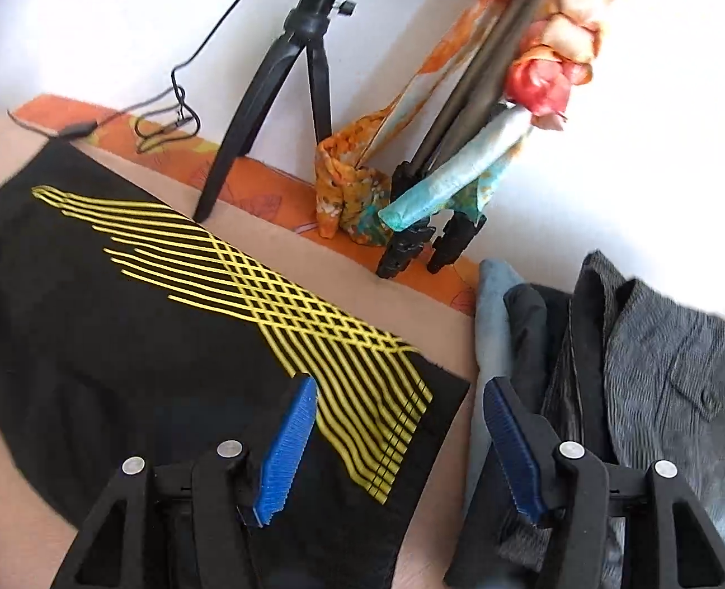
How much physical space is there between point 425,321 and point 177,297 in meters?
0.171

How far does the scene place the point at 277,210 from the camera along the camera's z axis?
0.892 ft

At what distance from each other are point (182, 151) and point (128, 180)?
0.078 m

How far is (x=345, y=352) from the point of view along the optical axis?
7.73 inches

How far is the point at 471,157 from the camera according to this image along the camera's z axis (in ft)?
0.513

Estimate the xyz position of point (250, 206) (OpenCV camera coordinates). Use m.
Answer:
(-0.091, -0.070, 0.265)

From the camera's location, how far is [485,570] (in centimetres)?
11.5

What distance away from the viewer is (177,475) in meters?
0.069

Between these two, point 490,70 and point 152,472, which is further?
point 490,70

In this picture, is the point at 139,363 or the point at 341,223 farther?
the point at 341,223

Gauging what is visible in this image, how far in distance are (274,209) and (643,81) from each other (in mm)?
314

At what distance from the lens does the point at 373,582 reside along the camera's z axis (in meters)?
0.123

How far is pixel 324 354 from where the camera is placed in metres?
0.194

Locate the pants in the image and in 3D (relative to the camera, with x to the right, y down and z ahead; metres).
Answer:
[132, 331], at (-0.130, 0.020, 0.163)

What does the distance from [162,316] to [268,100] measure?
0.531ft

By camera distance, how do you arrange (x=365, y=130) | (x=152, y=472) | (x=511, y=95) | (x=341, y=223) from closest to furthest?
(x=152, y=472) < (x=511, y=95) < (x=365, y=130) < (x=341, y=223)

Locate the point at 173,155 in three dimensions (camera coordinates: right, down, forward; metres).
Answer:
(-0.180, -0.129, 0.272)

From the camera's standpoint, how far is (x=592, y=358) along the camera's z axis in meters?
0.155
